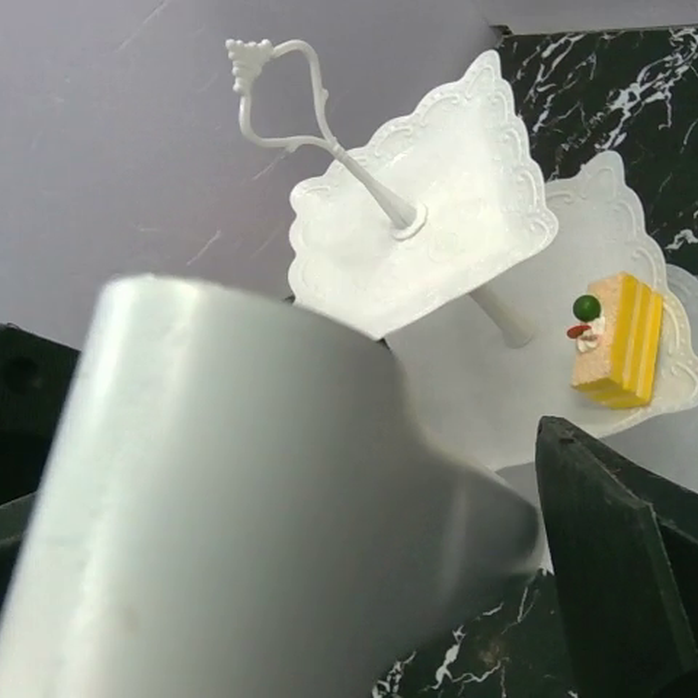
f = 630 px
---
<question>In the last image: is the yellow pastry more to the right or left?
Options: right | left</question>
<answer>right</answer>
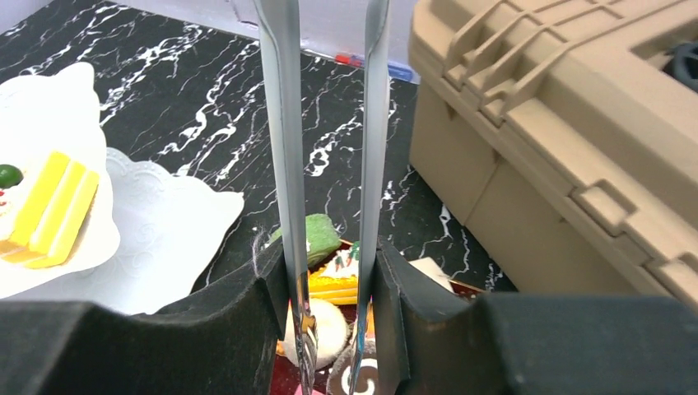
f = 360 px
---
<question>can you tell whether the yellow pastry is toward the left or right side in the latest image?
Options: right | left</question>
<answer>left</answer>
